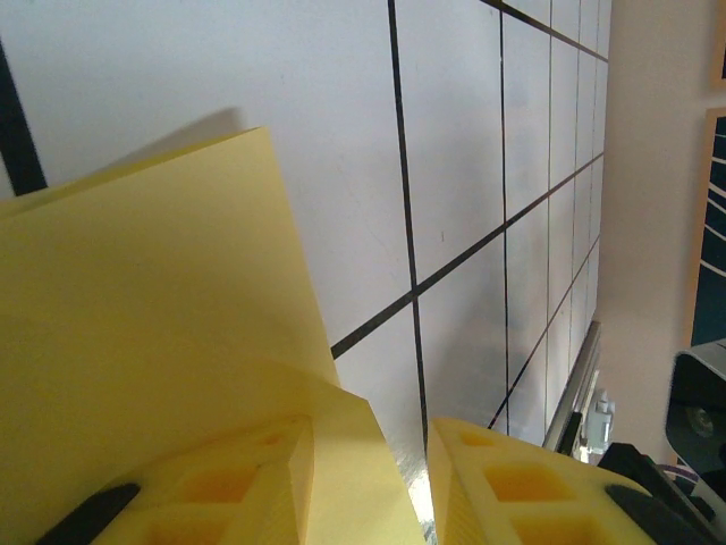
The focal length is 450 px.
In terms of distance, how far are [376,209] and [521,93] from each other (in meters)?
0.154

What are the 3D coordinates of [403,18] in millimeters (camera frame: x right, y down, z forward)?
(12, -75, 130)

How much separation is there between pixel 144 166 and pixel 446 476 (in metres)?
0.070

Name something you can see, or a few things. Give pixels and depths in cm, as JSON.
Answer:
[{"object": "paper", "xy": [148, 318], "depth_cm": 7.2}]

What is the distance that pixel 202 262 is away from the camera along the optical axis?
0.079 m

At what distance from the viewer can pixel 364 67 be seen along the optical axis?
0.116 m

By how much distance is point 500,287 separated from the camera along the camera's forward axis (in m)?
0.231

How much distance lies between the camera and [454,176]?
0.557 feet

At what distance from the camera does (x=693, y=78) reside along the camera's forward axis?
0.507m

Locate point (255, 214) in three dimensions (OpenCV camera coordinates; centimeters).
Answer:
(-2.1, -1.2, 8.8)

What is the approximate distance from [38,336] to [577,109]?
415 millimetres

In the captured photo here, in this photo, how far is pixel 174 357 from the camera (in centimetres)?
7.6

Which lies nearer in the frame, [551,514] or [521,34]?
[551,514]

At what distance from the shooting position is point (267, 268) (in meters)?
0.091

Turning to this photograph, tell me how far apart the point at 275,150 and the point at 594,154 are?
0.481 m

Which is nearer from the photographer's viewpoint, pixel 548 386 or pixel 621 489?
pixel 621 489

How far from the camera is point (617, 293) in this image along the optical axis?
2.048ft

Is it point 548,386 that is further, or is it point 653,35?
point 653,35
